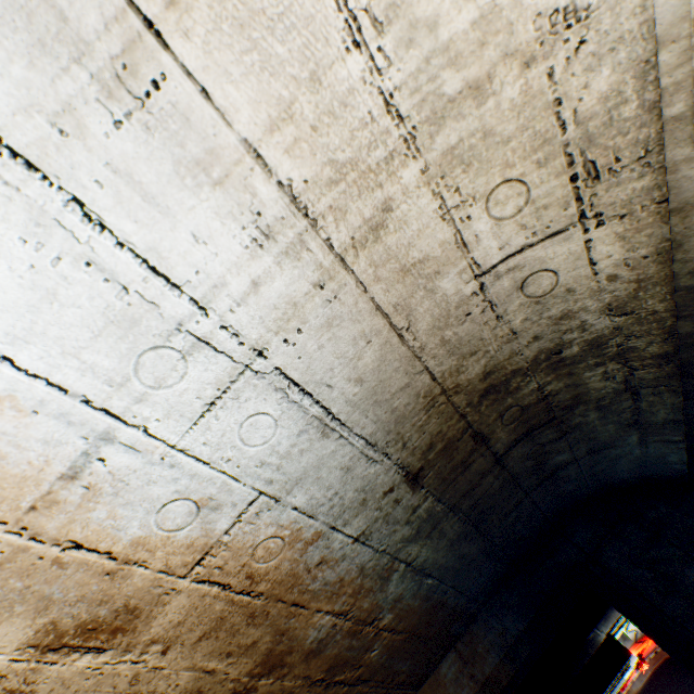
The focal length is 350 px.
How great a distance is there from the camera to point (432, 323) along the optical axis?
1165 mm

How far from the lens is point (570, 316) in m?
1.25

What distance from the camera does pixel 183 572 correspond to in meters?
1.06

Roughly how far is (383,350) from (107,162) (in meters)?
0.83

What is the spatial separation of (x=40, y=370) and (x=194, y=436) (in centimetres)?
37

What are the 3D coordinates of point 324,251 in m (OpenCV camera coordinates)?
(-0.06, -0.26, 0.93)

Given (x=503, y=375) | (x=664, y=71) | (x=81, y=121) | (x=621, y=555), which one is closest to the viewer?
(x=81, y=121)

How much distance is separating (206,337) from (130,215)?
12.1 inches

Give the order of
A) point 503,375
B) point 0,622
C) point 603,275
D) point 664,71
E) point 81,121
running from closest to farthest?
1. point 81,121
2. point 664,71
3. point 0,622
4. point 603,275
5. point 503,375

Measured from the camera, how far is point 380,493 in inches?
54.4

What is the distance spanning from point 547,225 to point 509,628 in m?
2.36

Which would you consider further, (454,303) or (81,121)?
(454,303)

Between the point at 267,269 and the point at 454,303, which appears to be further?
the point at 454,303

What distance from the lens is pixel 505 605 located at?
2170 millimetres

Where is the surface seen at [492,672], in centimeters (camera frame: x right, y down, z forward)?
(84, 188, 200)

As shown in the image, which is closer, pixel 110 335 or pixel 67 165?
pixel 67 165

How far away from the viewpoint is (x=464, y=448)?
1538mm

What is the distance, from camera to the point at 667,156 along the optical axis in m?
0.82

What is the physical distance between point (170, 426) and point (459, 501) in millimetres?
1378

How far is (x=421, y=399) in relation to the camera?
1.30m

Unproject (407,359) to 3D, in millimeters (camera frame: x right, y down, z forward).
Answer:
(208, 43, 1197)

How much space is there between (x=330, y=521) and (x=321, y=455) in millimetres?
308

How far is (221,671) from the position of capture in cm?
128
